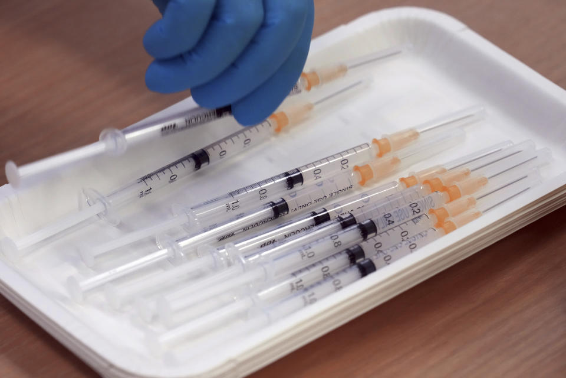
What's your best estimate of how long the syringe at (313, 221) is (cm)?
15.4 cm

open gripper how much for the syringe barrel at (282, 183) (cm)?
0.7 cm

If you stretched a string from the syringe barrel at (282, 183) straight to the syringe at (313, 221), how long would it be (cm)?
2.0 cm

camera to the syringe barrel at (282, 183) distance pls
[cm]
36.9 cm

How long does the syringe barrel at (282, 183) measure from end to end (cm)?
6.7 cm

